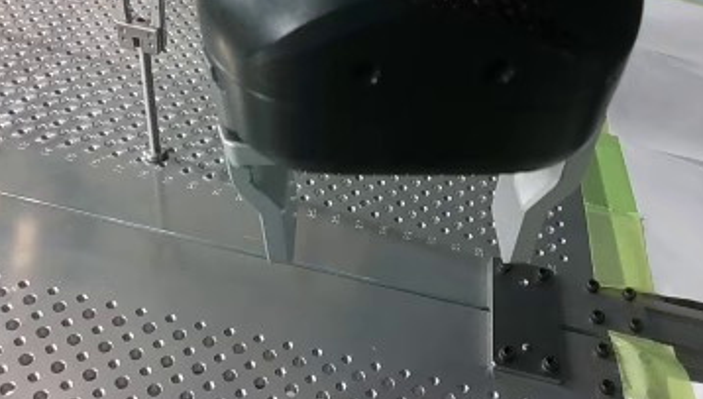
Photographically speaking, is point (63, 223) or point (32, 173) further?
point (32, 173)

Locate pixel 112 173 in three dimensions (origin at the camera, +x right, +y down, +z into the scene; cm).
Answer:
(-19.2, -2.0, 48.3)

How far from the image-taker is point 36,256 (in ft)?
1.37

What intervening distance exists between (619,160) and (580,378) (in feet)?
0.92

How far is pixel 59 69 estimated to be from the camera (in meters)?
0.57

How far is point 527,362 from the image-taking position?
1.364ft

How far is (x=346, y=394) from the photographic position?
0.38 m

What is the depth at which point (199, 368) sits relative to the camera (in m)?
0.38

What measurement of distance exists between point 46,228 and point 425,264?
282 millimetres

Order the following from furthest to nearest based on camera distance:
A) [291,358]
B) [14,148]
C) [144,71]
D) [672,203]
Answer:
[672,203] > [14,148] > [144,71] > [291,358]

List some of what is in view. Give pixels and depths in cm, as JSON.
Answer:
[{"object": "post", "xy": [150, 99], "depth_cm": 46.5}]

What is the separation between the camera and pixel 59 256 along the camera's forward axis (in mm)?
419

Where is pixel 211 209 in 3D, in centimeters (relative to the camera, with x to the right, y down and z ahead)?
(-11.1, 0.8, 47.3)

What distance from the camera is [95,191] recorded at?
0.47 metres

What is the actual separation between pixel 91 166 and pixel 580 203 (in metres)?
0.43

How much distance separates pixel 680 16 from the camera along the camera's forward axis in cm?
89.5

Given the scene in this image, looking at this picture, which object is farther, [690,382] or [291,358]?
[690,382]

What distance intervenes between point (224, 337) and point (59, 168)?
20.7cm
